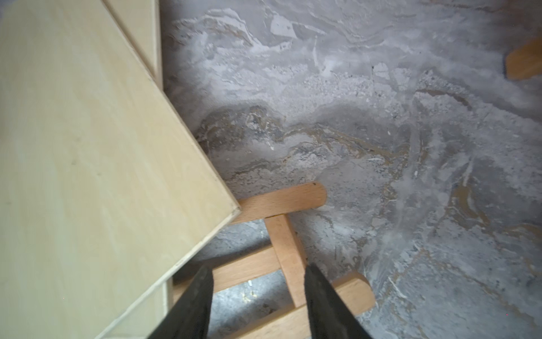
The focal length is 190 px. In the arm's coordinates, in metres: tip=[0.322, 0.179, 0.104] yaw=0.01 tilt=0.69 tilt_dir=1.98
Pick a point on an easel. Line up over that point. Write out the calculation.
Easel: pixel (288, 249)
Going straight down, the gripper lands at: (283, 249)
Error right in the picture ≈ 0.004 m
Error up in the picture ≈ 0.001 m
Picture right, in the arm's axes = (cos(yaw), sin(yaw)) = (cos(0.01), sin(0.01)) = (1.000, 0.010)
Picture up, in the arm's axes = (-sin(yaw), cos(yaw)) = (-0.010, 1.000)
Move = error right × picture right + error up × picture up = 0.004 × (1.000, 0.010) + 0.001 × (-0.010, 1.000) = (0.004, 0.001) m
Goal = tip + move = (0.322, 0.179) + (0.004, 0.001) = (0.326, 0.180) m
Distance to move = √(0.004² + 0.001²) = 0.004 m
Already lined up (within 0.02 m)? 0.004 < 0.02, so yes
